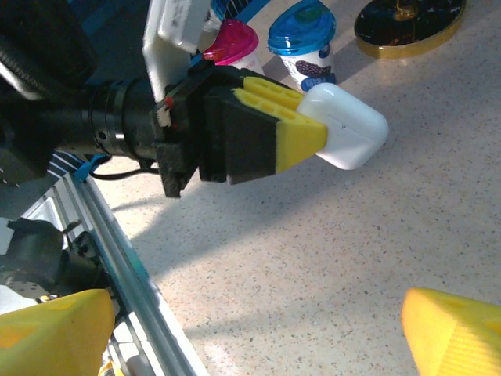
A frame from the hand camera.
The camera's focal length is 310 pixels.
If the image gets a direction arrow showing which way the blue-lidded cup must move to reach the gripper, does it point left or right?
[A] left
[B] right
-> [A] left
Turning the photo upside down by spinning it 180 degrees, on which side would the white container near <357, 127> appear, left or right?
[A] left
[B] right
-> [A] left
